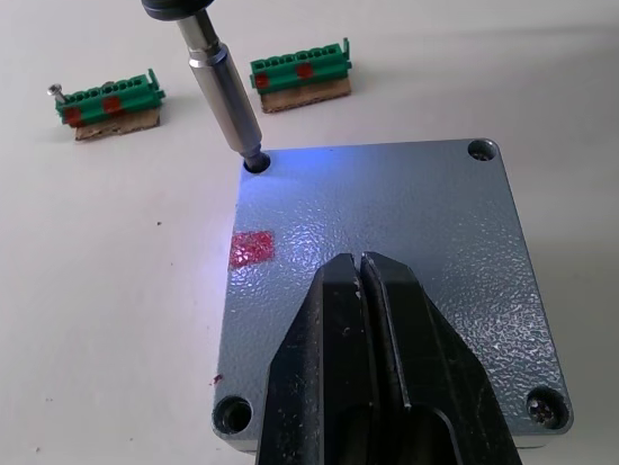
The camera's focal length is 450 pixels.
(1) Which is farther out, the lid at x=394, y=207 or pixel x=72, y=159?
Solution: Pixel x=72, y=159
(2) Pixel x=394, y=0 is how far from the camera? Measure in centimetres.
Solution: ~25.4 centimetres
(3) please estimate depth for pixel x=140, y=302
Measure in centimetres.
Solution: ~17.0 centimetres
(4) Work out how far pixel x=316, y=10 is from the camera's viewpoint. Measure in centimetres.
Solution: ~25.5 centimetres
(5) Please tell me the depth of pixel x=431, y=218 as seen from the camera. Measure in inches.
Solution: ~4.4 inches
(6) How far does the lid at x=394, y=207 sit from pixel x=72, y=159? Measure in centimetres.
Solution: ~17.0 centimetres
